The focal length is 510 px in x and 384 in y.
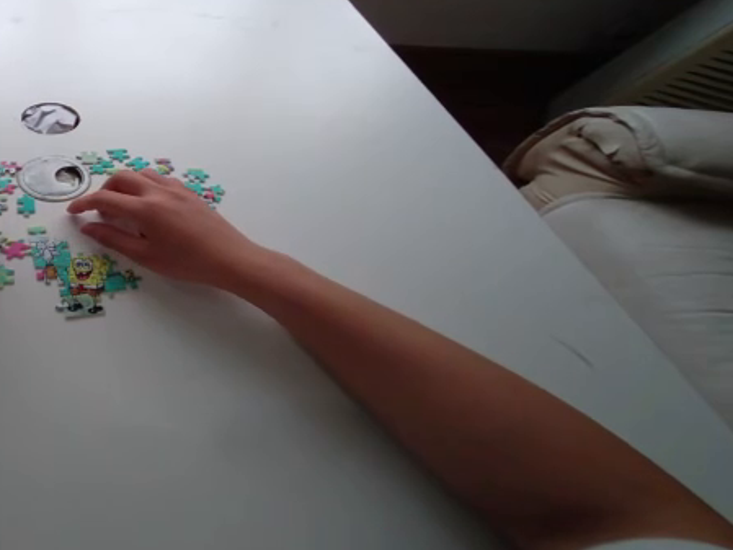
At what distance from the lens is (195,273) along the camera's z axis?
0.37 m

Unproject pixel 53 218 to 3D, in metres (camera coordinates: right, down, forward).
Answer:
(-0.230, -0.045, 0.376)

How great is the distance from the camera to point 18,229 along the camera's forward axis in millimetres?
354

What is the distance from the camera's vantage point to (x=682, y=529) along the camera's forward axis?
15.26 inches

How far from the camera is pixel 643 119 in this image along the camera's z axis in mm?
1404

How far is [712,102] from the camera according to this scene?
88.49 inches

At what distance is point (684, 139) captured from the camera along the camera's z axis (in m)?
1.41

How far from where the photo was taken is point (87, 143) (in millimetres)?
429

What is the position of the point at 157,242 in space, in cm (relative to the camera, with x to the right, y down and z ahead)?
(-12.8, -1.9, 35.6)

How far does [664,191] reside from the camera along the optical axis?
1480mm

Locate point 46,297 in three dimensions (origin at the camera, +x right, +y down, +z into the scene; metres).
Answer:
(-0.211, 0.038, 0.344)

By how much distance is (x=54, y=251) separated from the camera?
362mm
